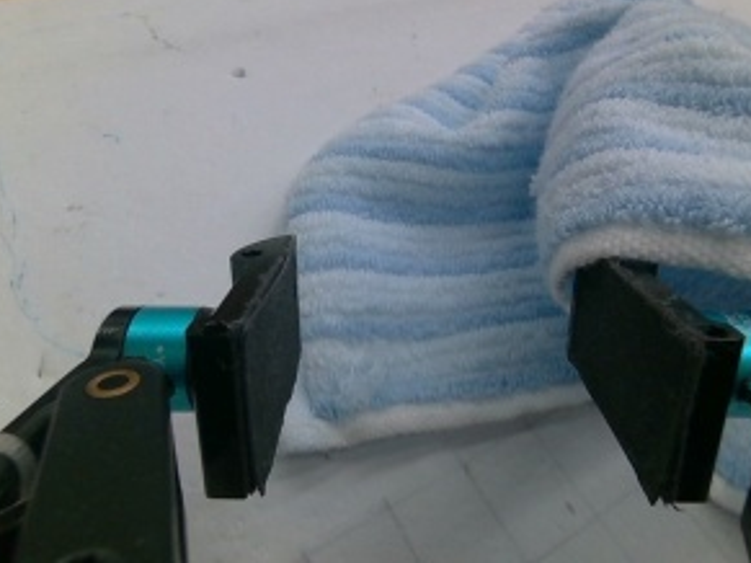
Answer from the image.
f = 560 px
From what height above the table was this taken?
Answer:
It's 12.5 centimetres up.
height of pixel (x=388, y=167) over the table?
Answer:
It's 1.7 centimetres up.
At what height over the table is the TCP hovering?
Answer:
The drop is 3.7 centimetres.
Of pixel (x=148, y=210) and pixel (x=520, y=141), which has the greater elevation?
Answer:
It's pixel (x=520, y=141).
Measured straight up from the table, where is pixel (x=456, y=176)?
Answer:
Its height is 1.7 centimetres.
